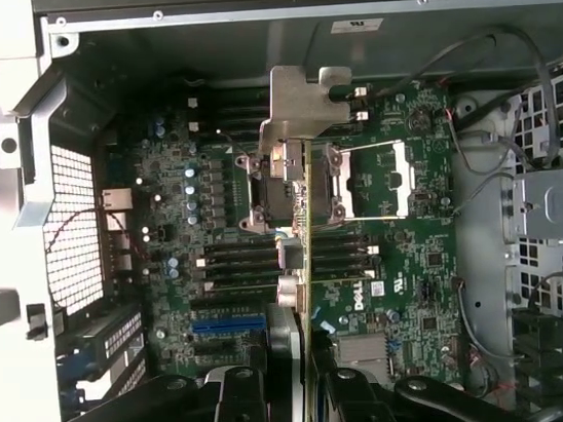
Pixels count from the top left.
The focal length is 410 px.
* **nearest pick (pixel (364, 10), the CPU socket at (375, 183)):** pixel (364, 10)
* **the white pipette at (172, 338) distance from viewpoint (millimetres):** not visible
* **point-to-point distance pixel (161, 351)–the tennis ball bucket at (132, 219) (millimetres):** tennis ball bucket not visible
